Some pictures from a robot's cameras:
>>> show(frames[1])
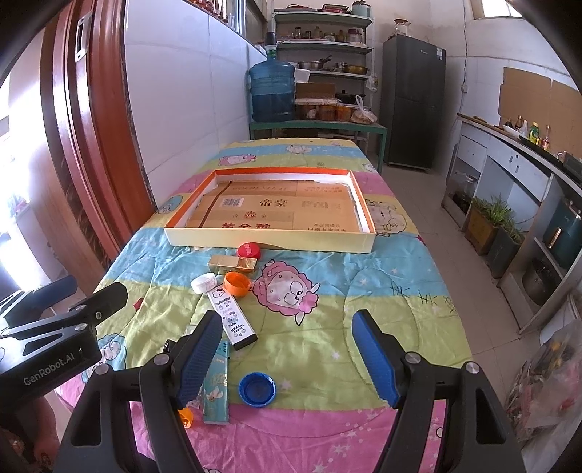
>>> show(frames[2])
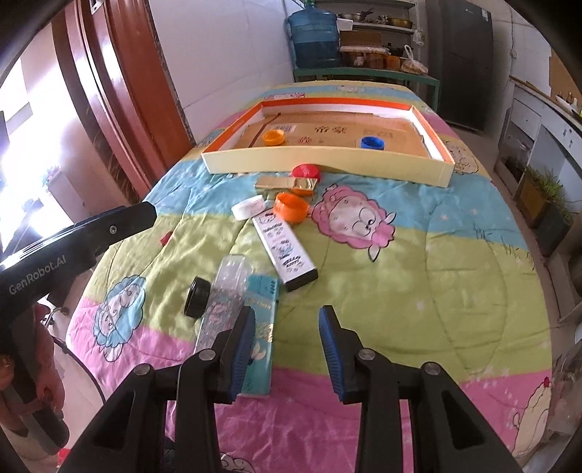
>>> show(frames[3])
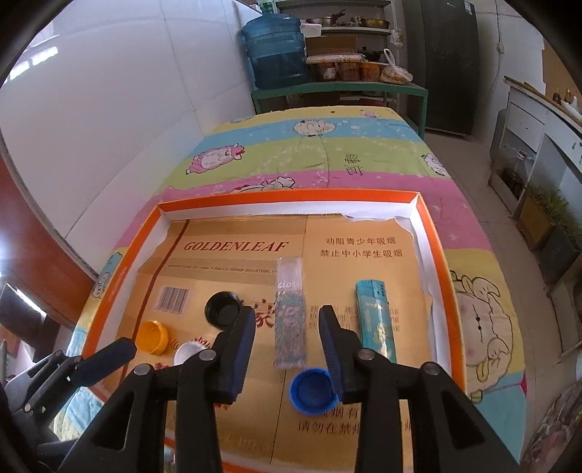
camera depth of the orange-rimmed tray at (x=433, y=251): 15.2 centimeters.
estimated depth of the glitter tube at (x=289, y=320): 14.0 centimeters.
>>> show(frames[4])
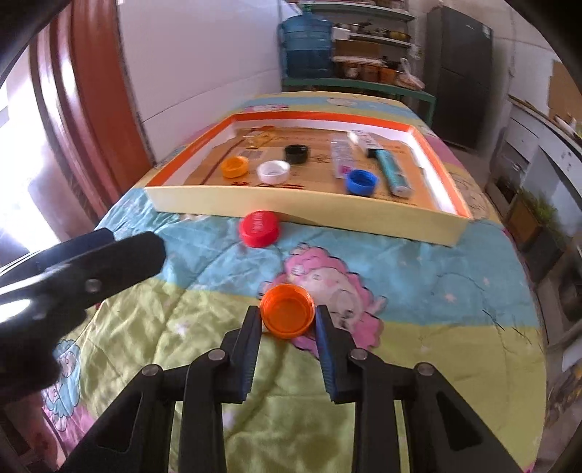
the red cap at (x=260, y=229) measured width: 3.2 centimeters.
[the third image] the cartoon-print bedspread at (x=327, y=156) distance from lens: 30.9 centimeters.
